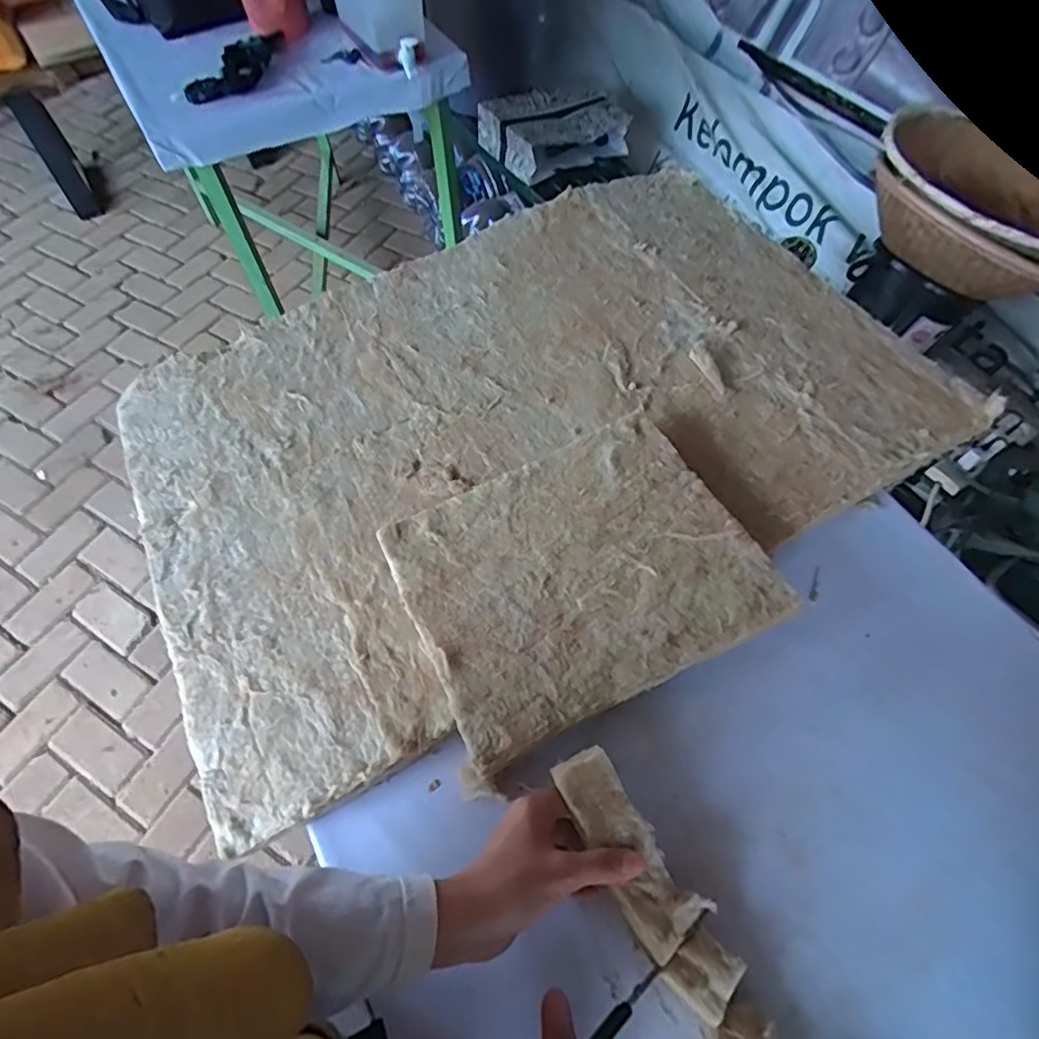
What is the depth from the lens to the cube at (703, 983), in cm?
39.8
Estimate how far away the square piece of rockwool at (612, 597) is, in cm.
51.3
